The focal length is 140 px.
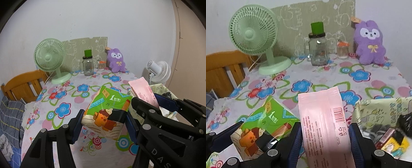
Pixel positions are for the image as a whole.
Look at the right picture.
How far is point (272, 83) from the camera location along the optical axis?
54.9 centimetres

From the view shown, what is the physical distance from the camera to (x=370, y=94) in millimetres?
393

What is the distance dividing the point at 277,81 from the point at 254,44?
178 mm

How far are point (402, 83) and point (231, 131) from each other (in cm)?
51.0

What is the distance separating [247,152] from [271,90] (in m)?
0.398

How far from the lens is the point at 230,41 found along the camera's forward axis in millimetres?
739

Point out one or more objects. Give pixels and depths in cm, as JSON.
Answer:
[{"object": "purple plush rabbit", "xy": [370, 42], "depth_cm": 52.8}, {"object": "pink tissue pack", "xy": [326, 135], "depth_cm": 10.5}, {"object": "green desk fan", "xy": [255, 36], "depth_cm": 47.7}, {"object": "green tissue pack", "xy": [266, 123], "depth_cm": 13.1}, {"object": "green lid", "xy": [317, 28], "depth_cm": 52.5}]

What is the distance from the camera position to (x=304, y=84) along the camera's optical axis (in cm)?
49.9

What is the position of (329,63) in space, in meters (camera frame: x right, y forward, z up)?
(0.090, 0.614, 0.092)

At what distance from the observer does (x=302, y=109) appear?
119 millimetres

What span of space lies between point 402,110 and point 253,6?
1.829ft

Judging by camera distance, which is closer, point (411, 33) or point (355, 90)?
point (355, 90)

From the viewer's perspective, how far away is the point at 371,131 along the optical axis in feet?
0.827

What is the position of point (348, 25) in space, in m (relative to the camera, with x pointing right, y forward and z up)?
(0.189, 0.618, 0.290)

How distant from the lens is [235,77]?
2.793 ft

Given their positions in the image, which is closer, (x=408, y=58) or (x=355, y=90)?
(x=355, y=90)

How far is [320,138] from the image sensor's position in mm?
105

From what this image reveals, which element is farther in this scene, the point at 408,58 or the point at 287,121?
the point at 408,58
